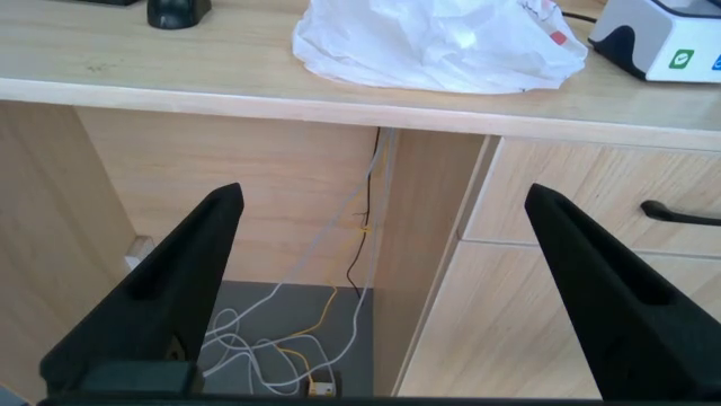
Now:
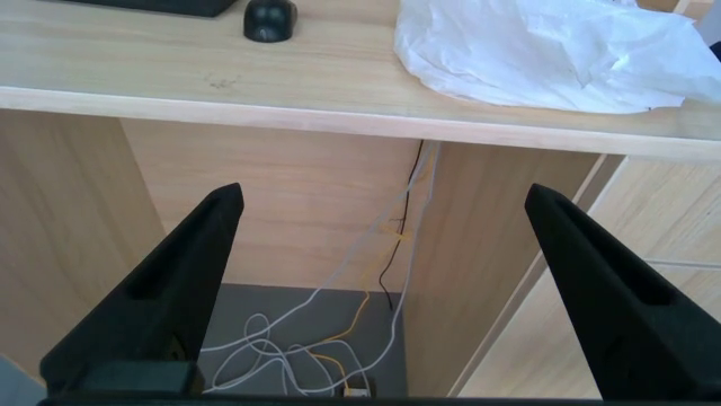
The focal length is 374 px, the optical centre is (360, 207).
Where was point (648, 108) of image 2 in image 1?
[521, 90]
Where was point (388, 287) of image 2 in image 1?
[356, 281]
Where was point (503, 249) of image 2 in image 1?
[428, 238]
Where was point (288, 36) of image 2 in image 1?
[193, 24]
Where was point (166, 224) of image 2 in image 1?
[134, 222]
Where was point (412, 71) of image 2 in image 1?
[296, 55]
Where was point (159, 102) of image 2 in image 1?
[27, 82]
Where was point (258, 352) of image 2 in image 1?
[226, 346]
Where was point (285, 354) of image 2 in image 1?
[252, 349]
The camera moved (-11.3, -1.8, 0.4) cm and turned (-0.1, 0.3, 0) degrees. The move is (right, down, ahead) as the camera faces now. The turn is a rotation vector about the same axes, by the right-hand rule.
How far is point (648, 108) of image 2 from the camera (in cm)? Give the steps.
In image 1: (521, 90)
Lens distortion: small
Corrected for the turn = (521, 90) rotated by (0.1, -0.3, 0) degrees = (519, 90)
Parallax in x = 519 - 648 = -129 px
Pixels from centre = 519 - 360 = 159 px
Depth = (focal length × move right - pixels from centre × move ahead) / parallax = (374 × (-11.3) - 159 × 0.4) / (-129) = (-4226.2 - 63.6) / (-129) = -4289.8 / (-129) = 33.3 cm
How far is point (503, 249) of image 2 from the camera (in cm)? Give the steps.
In image 1: (428, 238)
Lens distortion: small
Corrected for the turn = (428, 238) rotated by (0.1, -0.3, 0) degrees = (426, 237)
Parallax in x = 426 - 503 = -77 px
Pixels from centre = 426 - 360 = 66 px
Depth = (focal length × move right - pixels from centre × move ahead) / parallax = (374 × (-11.3) - 66 × 0.4) / (-77) = (-4226.2 - 26.4) / (-77) = -4252.6 / (-77) = 55.2 cm
